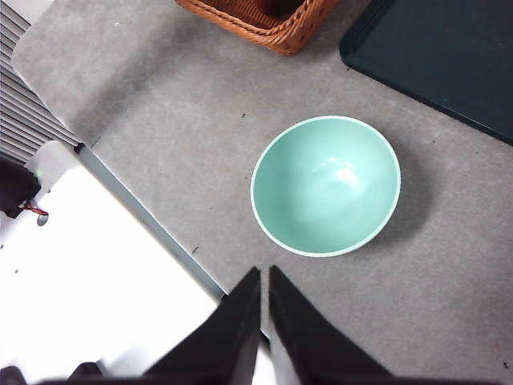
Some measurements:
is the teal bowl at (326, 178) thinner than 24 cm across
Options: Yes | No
Yes
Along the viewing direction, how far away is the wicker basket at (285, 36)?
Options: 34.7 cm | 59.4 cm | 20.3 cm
34.7 cm
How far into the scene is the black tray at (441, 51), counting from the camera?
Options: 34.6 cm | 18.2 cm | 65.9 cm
34.6 cm
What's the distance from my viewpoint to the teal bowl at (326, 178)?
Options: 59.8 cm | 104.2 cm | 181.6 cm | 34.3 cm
34.3 cm
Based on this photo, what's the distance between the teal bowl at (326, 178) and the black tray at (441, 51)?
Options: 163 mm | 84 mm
163 mm
